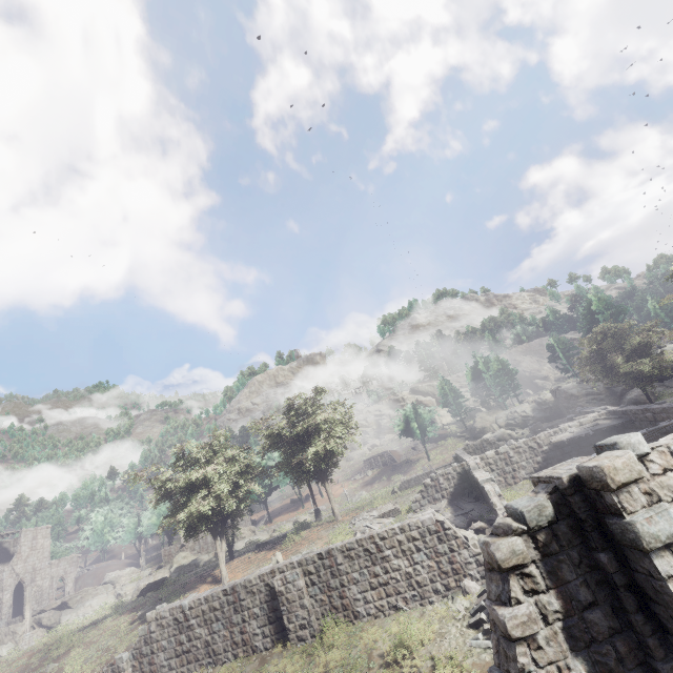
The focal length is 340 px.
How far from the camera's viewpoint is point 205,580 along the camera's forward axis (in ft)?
84.3

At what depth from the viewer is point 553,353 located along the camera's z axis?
6669 centimetres

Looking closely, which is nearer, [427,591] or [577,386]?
[427,591]

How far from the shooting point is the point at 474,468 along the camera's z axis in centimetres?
2103

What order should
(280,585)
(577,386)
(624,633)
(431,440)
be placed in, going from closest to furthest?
1. (624,633)
2. (280,585)
3. (577,386)
4. (431,440)

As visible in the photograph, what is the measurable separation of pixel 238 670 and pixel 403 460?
4562 centimetres

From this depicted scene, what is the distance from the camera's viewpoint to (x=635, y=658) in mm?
5930

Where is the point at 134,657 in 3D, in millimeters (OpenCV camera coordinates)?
(-9710, 15409, 16141)

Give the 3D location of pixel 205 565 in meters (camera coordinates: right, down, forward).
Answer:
(-14.93, 26.08, 38.38)

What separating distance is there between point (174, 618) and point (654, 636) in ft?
61.6

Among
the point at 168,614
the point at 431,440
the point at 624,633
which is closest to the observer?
the point at 624,633

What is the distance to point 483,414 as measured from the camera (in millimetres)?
56125

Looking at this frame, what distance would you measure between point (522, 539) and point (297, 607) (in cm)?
1246

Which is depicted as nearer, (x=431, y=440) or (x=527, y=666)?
(x=527, y=666)

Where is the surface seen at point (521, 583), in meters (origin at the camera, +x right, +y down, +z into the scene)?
(3.51, 4.69, 6.39)

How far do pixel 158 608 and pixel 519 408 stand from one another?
48.9 m

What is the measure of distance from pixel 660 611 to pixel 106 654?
28955 mm

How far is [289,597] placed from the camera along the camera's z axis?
48.7 feet

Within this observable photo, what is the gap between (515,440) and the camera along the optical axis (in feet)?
148

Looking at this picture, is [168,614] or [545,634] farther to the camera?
[168,614]

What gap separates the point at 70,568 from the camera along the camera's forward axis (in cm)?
5012

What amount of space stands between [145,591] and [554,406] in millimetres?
51592

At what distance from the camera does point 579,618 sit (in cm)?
616
